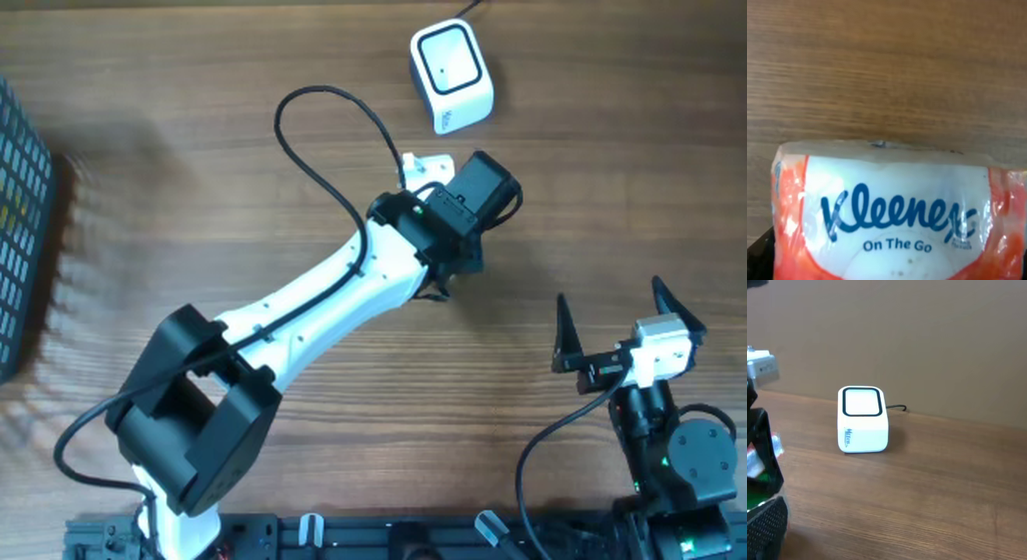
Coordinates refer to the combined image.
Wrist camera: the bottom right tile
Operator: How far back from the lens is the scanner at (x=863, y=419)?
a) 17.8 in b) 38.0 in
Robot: a
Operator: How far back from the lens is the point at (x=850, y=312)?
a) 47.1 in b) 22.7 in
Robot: b
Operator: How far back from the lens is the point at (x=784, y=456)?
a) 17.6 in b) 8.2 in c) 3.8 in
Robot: a
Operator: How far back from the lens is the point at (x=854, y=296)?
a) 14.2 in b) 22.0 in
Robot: b
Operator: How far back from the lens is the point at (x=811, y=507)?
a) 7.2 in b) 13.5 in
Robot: b
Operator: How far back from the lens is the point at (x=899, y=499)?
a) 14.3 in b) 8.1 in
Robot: a
